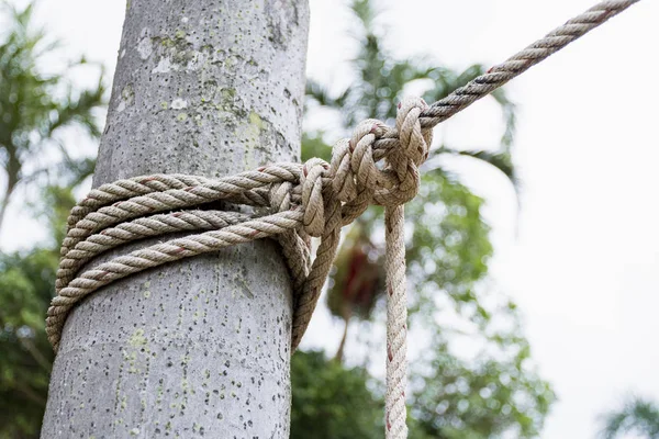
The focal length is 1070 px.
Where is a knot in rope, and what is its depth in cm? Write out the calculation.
Pixel: (365, 169)
Endpoints: (304, 214), (427, 108)
Span in pixels = sqrt((427 - 304)**2 + (214 - 108)**2) = 162 px
Real span ~ 16.0 cm
Distance = focal length * real span / span in pixels = 1070 * 16.0 / 162 = 105.7 cm
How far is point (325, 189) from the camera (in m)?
1.054
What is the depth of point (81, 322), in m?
0.998
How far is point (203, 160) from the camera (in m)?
1.031
